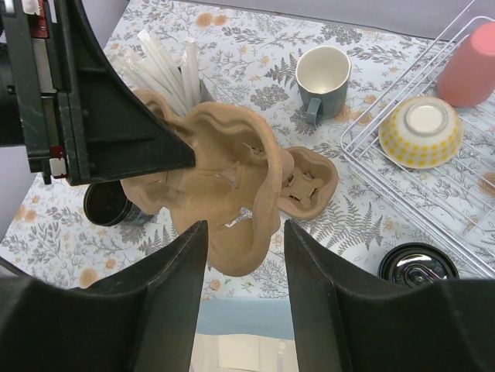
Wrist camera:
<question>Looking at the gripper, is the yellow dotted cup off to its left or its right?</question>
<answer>right</answer>
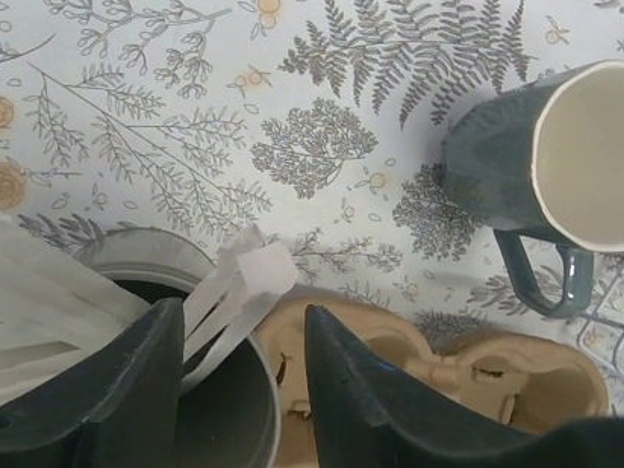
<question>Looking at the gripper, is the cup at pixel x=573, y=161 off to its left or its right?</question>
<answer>right</answer>
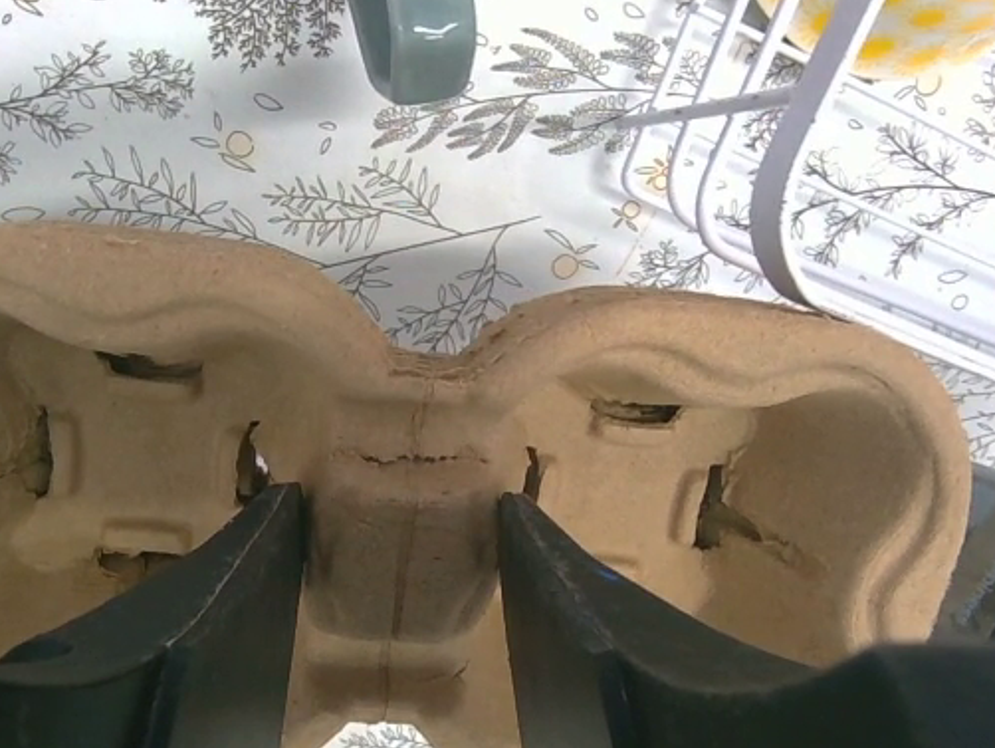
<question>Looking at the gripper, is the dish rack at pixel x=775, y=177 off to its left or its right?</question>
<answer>right</answer>
